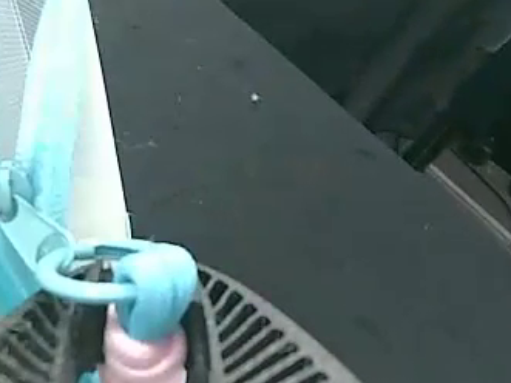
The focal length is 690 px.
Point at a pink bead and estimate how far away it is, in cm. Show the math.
Position in the image: (144, 376)
Edges: (99, 371), (185, 376)
Size in pixels = sqrt((185 - 99)^2 + (376 - 371)^2) = 86 px
Real size: about 1.6 cm
Depth = focal length * real size / size in pixels = 690 * 1.6 / 86 = 12.8 cm
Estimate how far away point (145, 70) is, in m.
0.440
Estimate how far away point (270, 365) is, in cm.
10.3
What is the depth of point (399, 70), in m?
0.861
